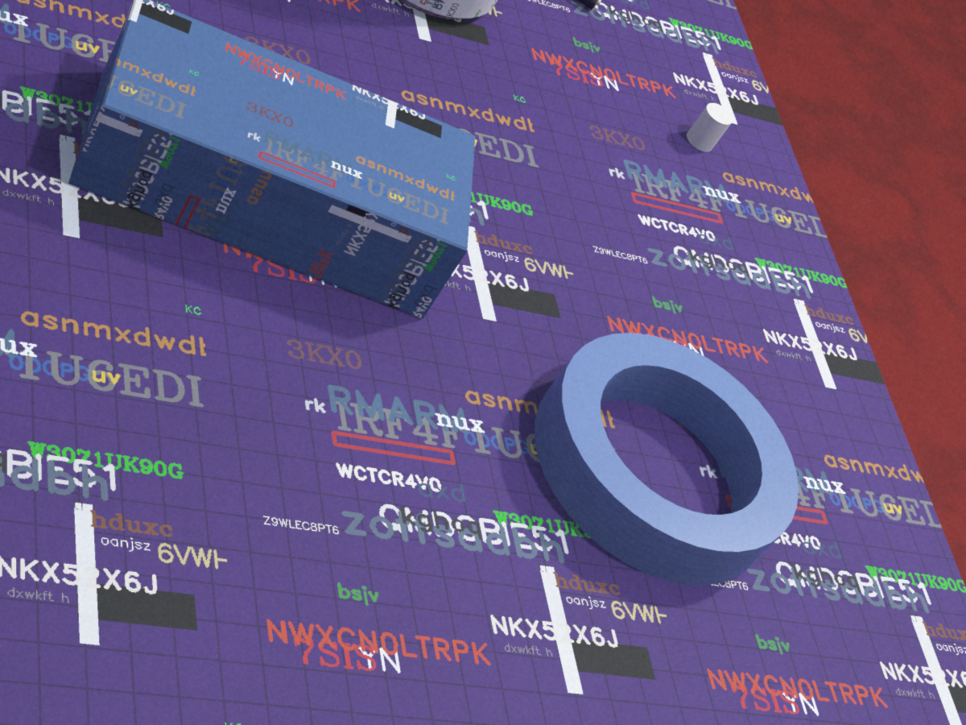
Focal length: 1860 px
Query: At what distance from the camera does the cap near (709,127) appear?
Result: That's 94.1cm.
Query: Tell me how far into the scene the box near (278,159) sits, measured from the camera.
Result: Close to 72.4cm.
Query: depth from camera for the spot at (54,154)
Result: Around 73.4cm.
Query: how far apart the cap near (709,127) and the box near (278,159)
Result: They're about 29.4cm apart.
